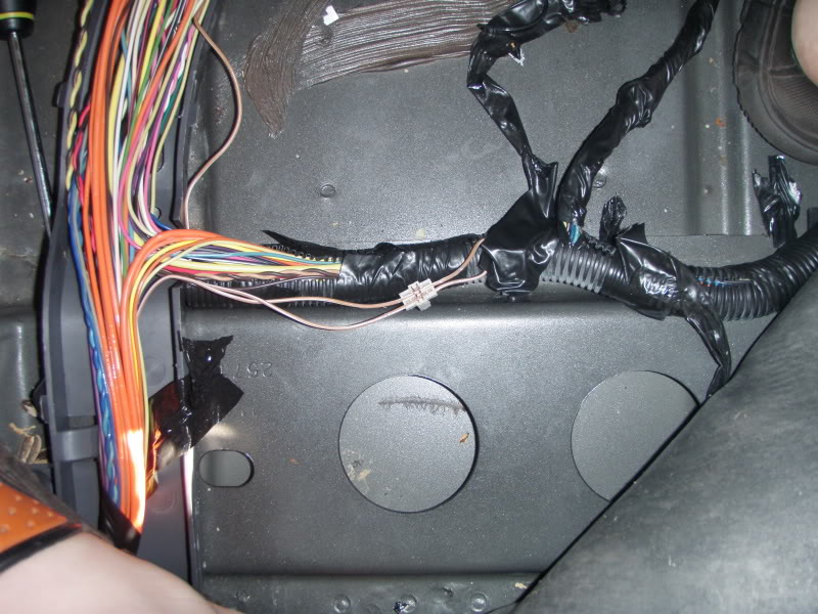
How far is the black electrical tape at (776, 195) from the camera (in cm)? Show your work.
Endpoints: (768, 156), (792, 240)
Actual size ≈ 3.9 cm
Size in the image = √((792 - 768)² + (240 - 156)²) = 87 px
Focal length ≈ 900 px
Depth = focal length · actual size / size in the image = 900 · 3.9 / 87 = 40.3 cm
